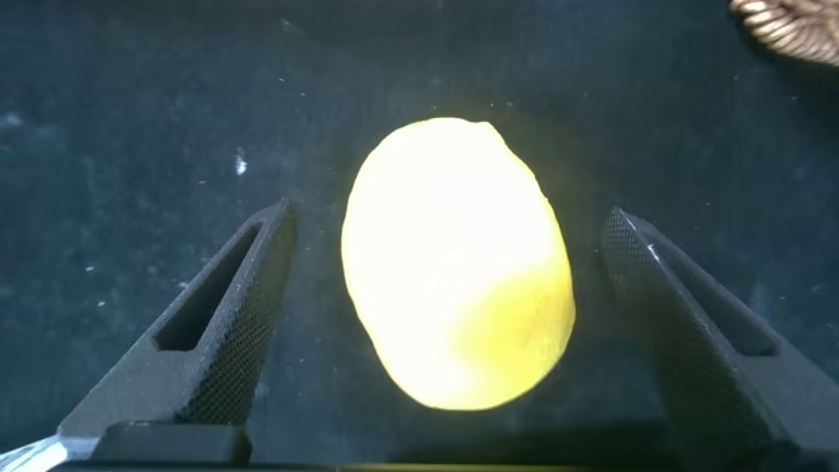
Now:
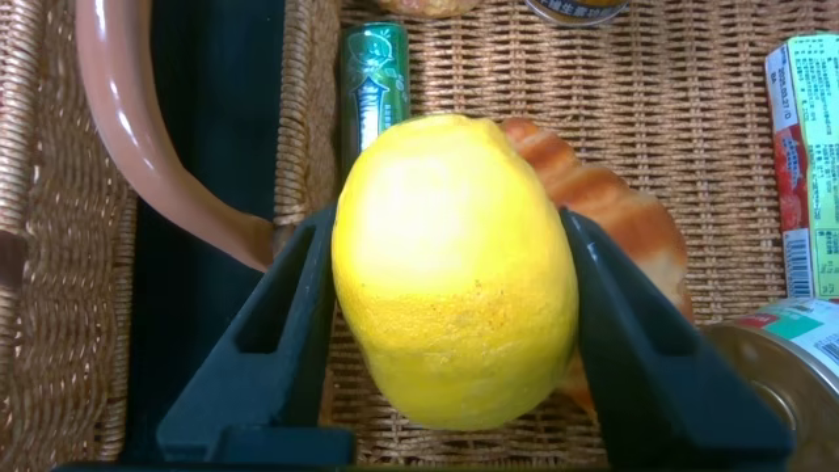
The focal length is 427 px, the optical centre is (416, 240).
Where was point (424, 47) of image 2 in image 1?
out of view
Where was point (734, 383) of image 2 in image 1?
on the gripper
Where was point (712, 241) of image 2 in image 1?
out of view
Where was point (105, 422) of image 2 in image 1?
out of view
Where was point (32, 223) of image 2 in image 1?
out of view
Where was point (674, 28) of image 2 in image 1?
out of view
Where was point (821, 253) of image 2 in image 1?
out of view
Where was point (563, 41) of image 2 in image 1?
out of view
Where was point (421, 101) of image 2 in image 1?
out of view
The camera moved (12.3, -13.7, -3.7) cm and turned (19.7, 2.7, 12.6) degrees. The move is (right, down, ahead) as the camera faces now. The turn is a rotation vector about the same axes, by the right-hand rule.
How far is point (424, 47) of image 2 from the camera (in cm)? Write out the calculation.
Match in image 1: out of view, so can't triangulate
Depth ≈ 21.5 cm
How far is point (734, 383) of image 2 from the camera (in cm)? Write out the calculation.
Match in image 1: it moves with the camera, so can't triangulate
Depth ≈ 8.2 cm
